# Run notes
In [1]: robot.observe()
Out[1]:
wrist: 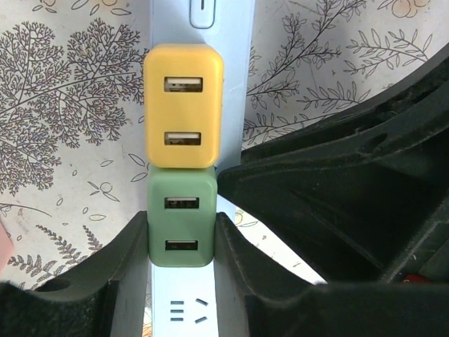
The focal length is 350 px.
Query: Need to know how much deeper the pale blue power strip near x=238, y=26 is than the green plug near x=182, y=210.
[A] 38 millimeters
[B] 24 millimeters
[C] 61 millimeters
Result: B
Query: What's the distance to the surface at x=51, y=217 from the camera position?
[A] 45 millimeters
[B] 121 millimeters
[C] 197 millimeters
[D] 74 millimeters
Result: C
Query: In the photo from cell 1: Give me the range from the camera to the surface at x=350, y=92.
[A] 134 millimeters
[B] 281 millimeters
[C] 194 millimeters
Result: C
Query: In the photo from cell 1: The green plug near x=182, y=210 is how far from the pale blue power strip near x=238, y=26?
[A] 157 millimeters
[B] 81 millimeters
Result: B
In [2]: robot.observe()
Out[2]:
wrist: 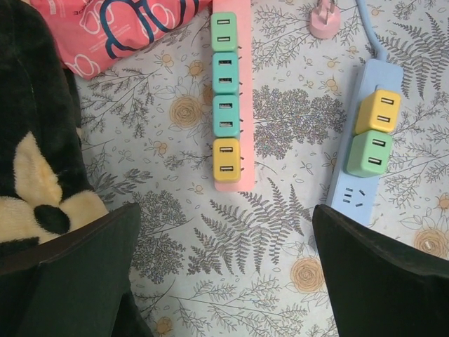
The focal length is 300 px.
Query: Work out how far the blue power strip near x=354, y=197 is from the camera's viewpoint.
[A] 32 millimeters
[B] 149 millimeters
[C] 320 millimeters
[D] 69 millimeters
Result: C
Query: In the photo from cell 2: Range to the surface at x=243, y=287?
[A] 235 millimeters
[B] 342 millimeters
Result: B
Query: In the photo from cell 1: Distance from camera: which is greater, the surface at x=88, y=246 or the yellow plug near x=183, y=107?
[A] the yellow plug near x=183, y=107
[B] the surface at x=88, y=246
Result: B
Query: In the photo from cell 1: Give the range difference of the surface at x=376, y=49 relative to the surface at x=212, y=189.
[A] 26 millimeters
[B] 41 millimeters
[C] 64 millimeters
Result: C
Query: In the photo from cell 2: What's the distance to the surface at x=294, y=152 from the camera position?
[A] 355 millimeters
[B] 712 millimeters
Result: A
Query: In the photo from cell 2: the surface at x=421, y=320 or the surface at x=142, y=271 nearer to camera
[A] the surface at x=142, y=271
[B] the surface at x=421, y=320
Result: B
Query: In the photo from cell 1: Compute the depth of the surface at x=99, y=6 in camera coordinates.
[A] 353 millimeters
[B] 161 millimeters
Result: B
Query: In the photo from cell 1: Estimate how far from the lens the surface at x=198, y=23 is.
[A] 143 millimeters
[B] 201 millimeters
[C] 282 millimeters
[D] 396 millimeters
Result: A
